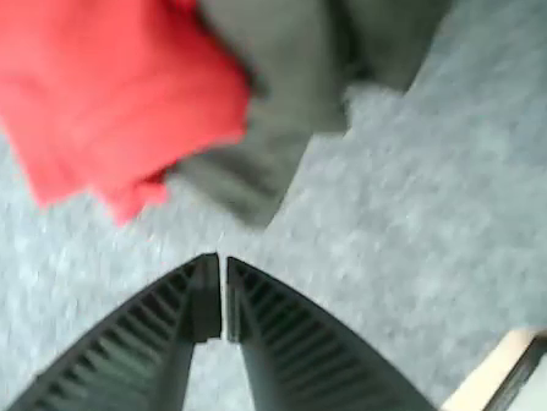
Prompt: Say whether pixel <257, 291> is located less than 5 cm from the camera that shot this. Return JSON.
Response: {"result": false}

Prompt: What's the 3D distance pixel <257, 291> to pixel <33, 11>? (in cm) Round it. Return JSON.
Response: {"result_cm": 11}

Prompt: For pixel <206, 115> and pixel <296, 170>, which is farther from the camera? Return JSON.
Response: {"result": "pixel <296, 170>"}

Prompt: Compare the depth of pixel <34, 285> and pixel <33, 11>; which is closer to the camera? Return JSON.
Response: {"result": "pixel <33, 11>"}

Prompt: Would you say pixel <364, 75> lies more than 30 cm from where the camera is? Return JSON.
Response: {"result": false}

